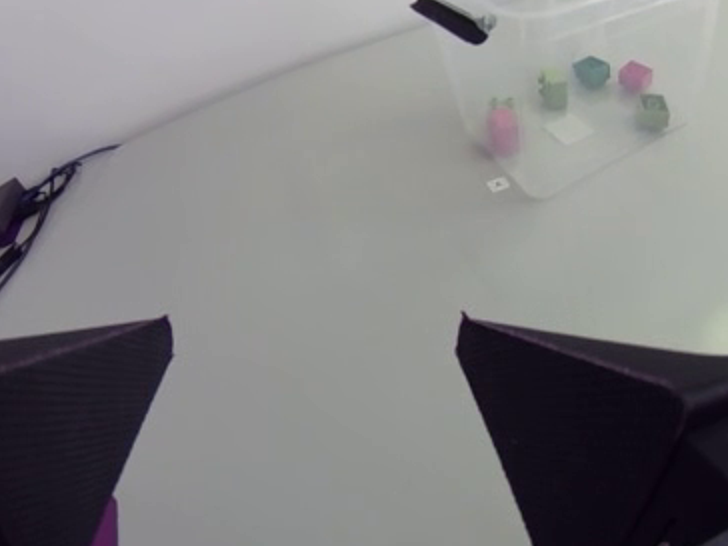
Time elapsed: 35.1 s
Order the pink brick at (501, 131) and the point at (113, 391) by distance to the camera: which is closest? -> The point at (113, 391) is in front.
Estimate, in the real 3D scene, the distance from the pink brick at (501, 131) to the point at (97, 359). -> They're about 36.5cm apart.
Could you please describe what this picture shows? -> Two dark gripper jaws reach over a mostly bare, pale grey surface, with a translucent bin holding small colourful objects at the top right and some dark cables at the left.
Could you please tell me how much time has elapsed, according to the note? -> 35.1 seconds
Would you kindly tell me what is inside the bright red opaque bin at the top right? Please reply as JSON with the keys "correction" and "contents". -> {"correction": "The bin is clear or translucent, not bright red and opaque.", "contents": "a few small pink, green and teal block-like objects"}
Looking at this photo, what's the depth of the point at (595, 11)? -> It's about 21.9cm away.
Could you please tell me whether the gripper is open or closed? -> The gripper is open, with a wide gap between its two jaws.
